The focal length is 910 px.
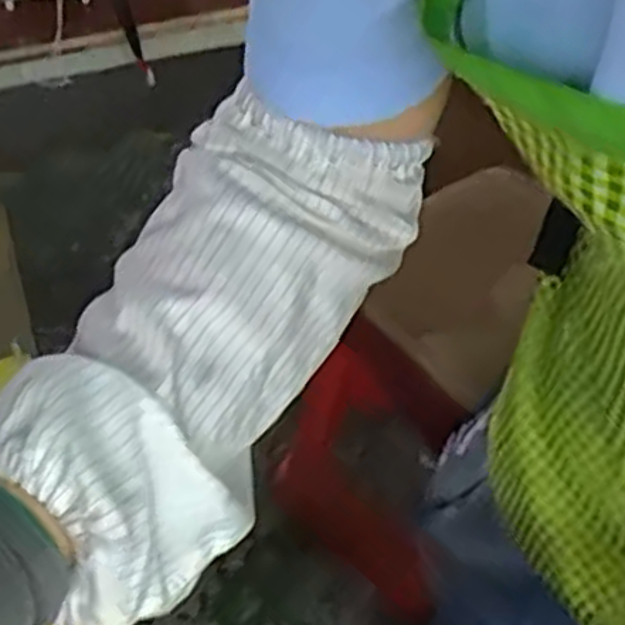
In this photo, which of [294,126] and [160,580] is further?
[294,126]

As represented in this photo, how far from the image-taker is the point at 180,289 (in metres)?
0.35

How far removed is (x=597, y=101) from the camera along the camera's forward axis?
0.27m

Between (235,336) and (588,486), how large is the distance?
393 mm

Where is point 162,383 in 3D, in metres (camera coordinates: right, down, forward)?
(-0.055, 0.026, 0.332)

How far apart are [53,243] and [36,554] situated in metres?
1.59

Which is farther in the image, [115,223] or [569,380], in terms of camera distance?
[115,223]

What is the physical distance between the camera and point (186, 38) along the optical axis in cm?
147.7

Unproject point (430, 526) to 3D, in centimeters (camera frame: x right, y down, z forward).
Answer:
(10.5, 19.4, 84.3)

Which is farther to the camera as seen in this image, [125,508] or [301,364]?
[301,364]

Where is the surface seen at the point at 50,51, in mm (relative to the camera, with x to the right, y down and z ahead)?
(-412, -411, 1394)

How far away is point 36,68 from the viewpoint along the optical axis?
138.2cm

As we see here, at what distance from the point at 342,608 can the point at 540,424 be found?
0.66 m

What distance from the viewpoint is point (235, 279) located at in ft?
1.16

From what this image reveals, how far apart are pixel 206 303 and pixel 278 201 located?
5.4 centimetres

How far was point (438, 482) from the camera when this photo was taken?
84.9 cm

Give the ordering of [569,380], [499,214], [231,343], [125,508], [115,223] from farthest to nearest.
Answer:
[115,223] > [499,214] > [569,380] > [231,343] > [125,508]

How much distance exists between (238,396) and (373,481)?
100.3cm

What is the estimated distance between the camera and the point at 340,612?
1248 millimetres

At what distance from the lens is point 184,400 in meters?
0.34

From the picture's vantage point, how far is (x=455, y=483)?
834 mm

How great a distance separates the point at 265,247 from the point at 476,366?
0.62 m

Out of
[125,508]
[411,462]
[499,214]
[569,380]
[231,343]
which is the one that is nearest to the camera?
[125,508]
